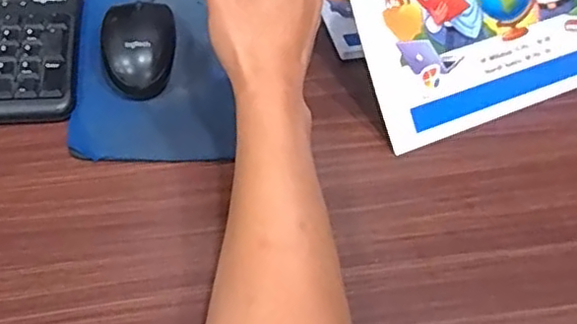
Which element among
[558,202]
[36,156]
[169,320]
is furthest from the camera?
[558,202]

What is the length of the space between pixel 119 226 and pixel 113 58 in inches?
5.71

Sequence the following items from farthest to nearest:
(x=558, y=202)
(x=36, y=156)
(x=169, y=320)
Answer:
(x=558, y=202)
(x=36, y=156)
(x=169, y=320)

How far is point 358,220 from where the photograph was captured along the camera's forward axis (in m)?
0.432

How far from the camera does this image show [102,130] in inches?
17.38

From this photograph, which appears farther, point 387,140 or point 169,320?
point 387,140

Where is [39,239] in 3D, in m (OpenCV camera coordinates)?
(-0.166, 0.053, 0.385)

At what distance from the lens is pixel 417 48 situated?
0.480 meters

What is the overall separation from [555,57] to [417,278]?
0.242 m

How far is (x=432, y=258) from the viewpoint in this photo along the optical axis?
1.386 ft

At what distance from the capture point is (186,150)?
1.468 feet

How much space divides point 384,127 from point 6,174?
28.6 centimetres

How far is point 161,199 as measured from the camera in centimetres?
41.9

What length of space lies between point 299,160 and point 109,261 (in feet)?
0.469

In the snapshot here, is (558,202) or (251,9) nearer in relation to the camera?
(251,9)

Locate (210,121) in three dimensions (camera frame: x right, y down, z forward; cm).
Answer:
(-6.2, -3.1, 46.7)

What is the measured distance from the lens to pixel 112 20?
18.81 inches

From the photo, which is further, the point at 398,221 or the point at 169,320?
the point at 398,221

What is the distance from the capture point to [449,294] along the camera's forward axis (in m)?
0.408

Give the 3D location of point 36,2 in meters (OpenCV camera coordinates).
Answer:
(-0.220, -0.140, 0.499)

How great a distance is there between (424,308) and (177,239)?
0.162 meters

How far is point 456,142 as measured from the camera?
48.6cm

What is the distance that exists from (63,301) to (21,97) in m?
0.167
